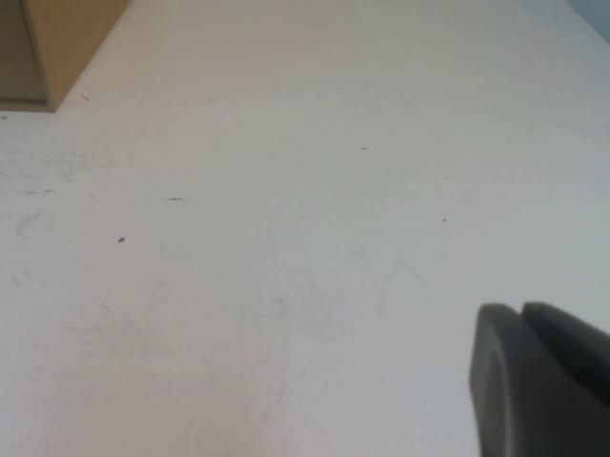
<question>point <64, 441> further than 37 cm from cam
Return a boolean.</question>
<answer>false</answer>
<question>distance camera point <366, 21>
In centimetres, please. Number only.</question>
<answer>60.5</answer>
<question>Point <156, 194> or point <86, 52>, farther from camera?</question>
<answer>point <86, 52></answer>
